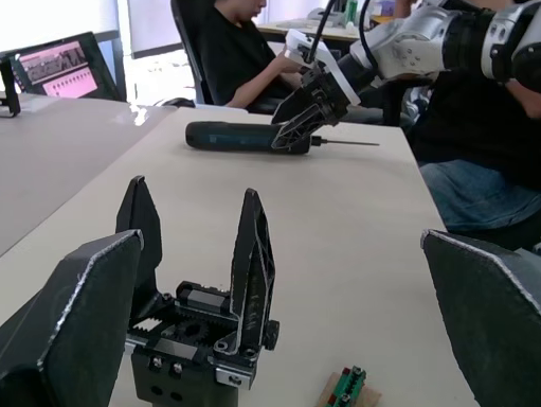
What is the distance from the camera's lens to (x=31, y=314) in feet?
0.207

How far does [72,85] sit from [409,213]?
0.926 m

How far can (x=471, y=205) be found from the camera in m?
0.949

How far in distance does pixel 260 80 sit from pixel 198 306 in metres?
1.267

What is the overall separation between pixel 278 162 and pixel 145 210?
37.8 cm

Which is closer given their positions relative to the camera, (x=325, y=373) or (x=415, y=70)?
(x=325, y=373)

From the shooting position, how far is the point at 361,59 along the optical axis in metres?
0.503

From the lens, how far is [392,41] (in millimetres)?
465

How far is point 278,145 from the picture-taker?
1.851 feet

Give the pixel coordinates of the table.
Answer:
(336, 33)

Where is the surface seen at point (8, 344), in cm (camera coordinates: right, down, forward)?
(-3.8, 2.1, 5.8)

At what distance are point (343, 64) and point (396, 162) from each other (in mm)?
150

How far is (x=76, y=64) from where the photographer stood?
106.5 cm

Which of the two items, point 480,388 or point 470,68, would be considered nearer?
point 480,388

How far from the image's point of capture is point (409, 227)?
43.0cm

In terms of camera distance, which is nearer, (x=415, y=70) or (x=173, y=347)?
(x=173, y=347)

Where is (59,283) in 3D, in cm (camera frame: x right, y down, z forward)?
(-3.6, 1.4, 6.9)

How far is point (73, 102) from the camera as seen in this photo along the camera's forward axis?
764 mm
